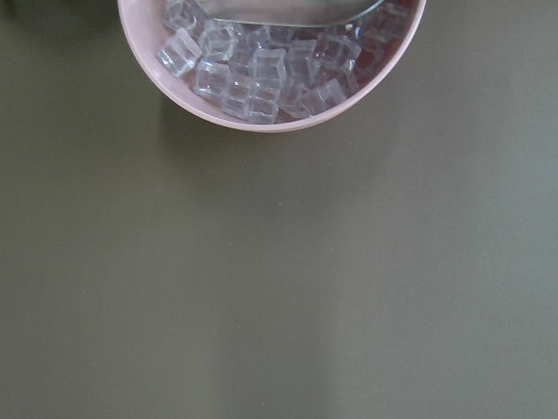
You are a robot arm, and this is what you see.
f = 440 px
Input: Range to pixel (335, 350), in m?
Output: 0.349 meters.
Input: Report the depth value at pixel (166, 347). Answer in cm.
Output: 37.0 centimeters.
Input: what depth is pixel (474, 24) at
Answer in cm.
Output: 34.7 centimeters.
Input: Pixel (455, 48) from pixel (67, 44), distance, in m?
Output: 0.338 meters.
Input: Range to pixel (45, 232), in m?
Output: 0.392 meters.
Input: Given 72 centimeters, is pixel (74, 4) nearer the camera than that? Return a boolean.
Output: True
